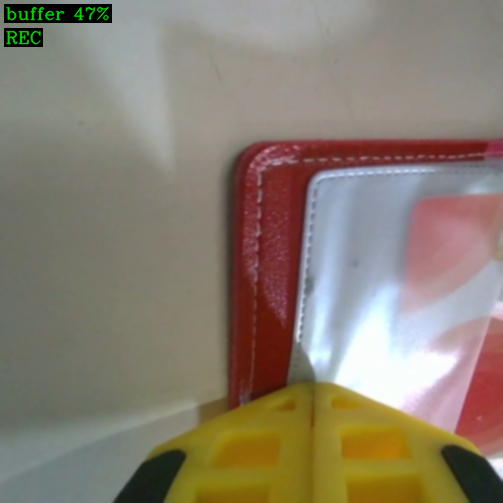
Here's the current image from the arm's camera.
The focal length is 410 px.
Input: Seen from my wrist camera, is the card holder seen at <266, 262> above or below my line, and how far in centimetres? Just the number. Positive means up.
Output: +4
